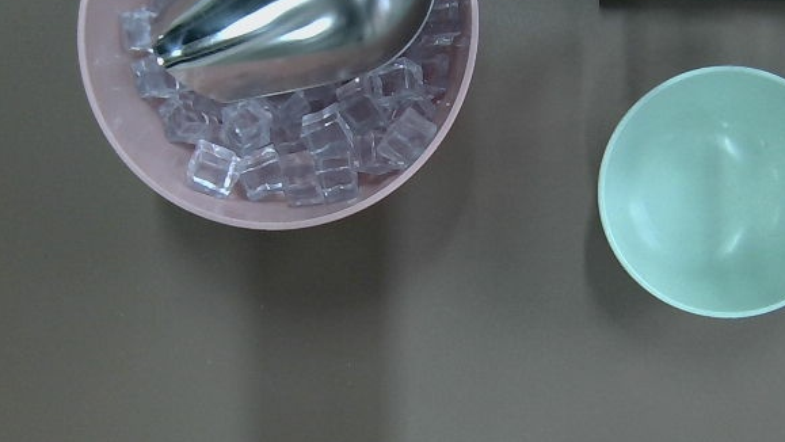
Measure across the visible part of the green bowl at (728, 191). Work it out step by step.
Physical span ≈ 13.6 cm
Opposite edges: (726, 67), (726, 316)
Span in pixels = 316 − 67 = 249 px
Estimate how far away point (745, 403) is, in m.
0.389
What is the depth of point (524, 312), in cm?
39.6
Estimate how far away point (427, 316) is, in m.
0.399
